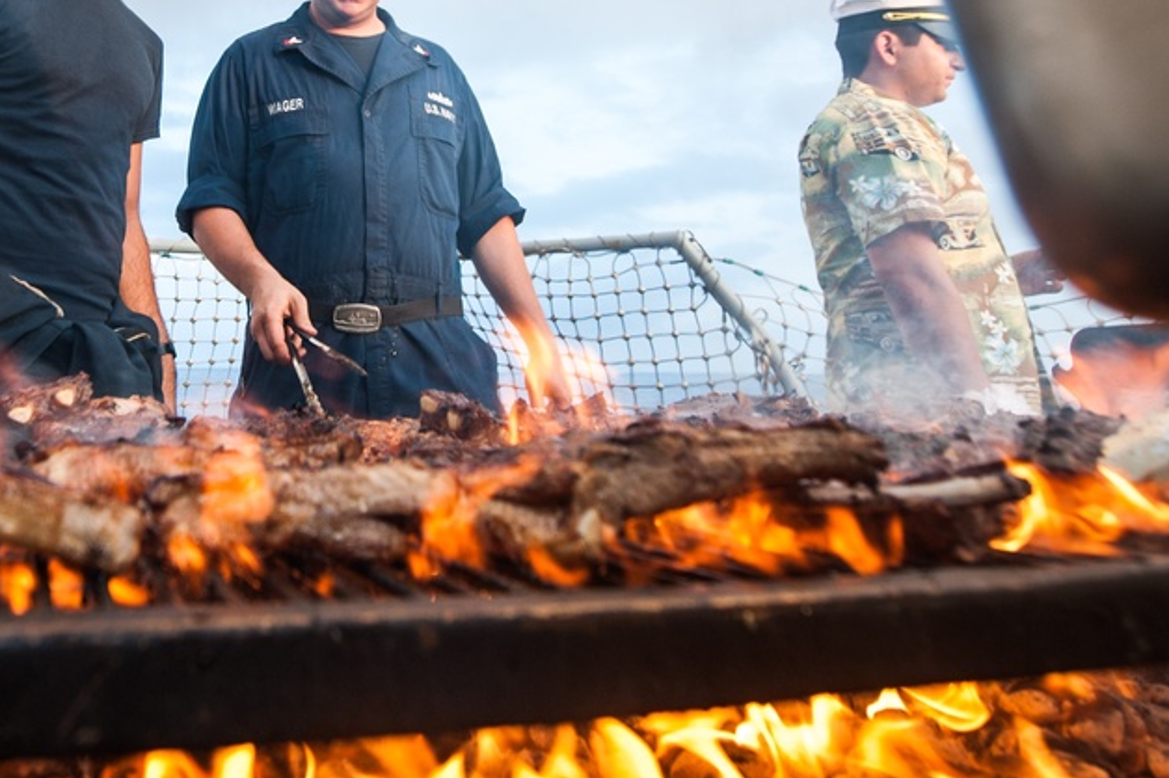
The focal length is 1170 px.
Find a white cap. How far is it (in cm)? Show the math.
Location: (894, 4)
Edge pixels: (833, 2), (946, 6)
Apparent size = √((946 − 833)² + (6 − 2)²) = 113 px
Actual size ≈ 23.8 cm
Depth = focal length × actual size / apparent size = 1170 × 23.8 / 113 = 246.4 cm
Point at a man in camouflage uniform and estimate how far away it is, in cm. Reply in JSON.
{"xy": [911, 228], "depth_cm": 218.6}
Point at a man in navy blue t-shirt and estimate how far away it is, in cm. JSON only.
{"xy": [19, 118], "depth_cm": 195.1}
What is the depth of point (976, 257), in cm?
225.9
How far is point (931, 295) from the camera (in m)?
2.150
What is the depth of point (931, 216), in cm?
218.1
